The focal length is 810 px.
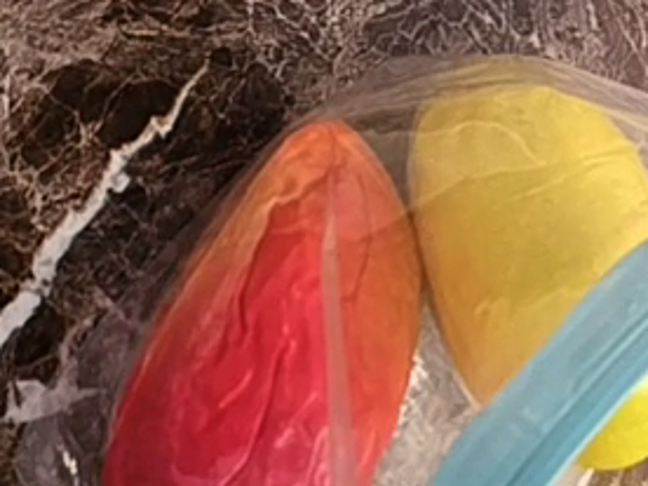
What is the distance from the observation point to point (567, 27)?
0.879 ft

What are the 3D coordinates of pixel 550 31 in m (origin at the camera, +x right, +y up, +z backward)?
(0.076, 0.073, -0.262)

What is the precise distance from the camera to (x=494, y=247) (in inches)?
5.97

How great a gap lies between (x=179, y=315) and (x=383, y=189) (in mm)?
52

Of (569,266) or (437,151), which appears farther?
(437,151)

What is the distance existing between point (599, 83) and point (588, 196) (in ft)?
0.439

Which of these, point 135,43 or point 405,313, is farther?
point 135,43

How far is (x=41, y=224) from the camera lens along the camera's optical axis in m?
0.167

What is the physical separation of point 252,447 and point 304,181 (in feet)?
0.188

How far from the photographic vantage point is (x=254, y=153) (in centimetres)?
19.7

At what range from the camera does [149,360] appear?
143 mm

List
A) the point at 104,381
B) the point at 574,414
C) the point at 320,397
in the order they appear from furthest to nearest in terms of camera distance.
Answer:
the point at 104,381, the point at 320,397, the point at 574,414

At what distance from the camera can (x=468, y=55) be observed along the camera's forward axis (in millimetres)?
240

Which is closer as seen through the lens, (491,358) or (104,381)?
(491,358)

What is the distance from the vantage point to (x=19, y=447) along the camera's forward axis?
0.157 m

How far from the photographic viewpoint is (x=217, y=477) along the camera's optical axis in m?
0.129

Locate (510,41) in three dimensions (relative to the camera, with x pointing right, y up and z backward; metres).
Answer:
(0.059, 0.066, -0.251)

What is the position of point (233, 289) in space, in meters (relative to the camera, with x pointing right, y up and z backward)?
(-0.016, -0.008, -0.145)

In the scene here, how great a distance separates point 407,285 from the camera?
0.159m

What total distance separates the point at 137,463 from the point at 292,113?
10.4 cm

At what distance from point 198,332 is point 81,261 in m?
0.044

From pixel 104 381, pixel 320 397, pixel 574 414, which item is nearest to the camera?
pixel 574 414

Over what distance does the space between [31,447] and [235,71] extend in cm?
10.1
